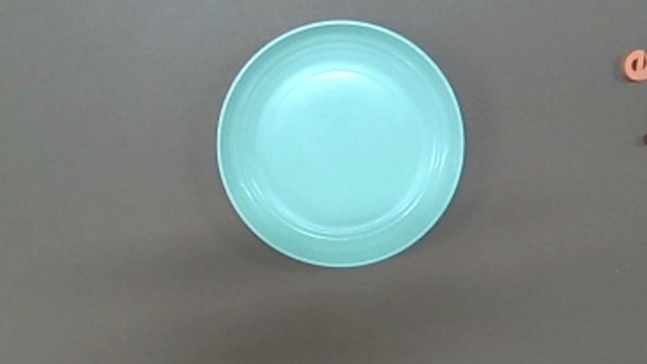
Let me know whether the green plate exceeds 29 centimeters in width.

no

